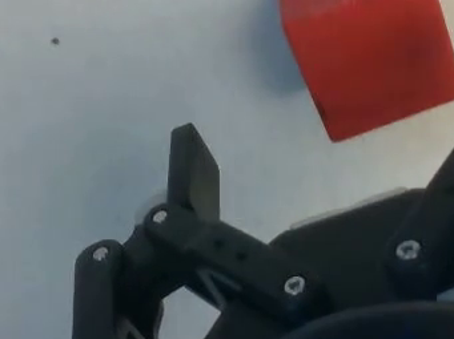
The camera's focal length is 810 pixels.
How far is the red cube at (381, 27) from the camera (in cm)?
25.2
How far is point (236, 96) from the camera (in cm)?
32.9
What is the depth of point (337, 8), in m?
0.256
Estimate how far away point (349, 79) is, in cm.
26.9
